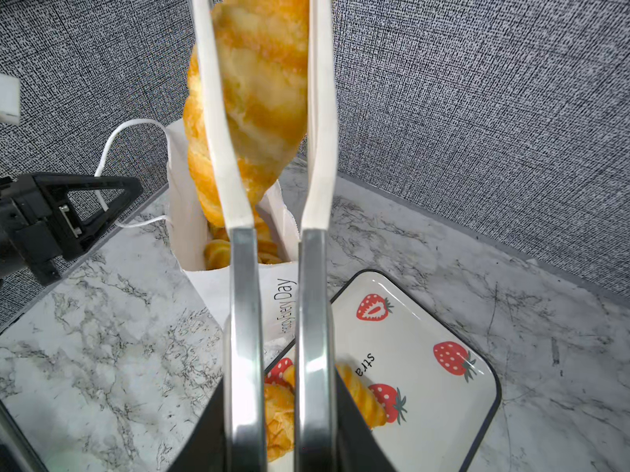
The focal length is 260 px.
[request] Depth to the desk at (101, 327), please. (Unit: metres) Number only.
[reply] 0.447
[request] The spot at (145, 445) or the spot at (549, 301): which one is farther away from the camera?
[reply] spot at (549, 301)
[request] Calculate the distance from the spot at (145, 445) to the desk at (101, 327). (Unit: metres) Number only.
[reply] 0.208
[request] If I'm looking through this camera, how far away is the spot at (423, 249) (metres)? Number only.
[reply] 0.585
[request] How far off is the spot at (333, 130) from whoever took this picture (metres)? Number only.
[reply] 0.081
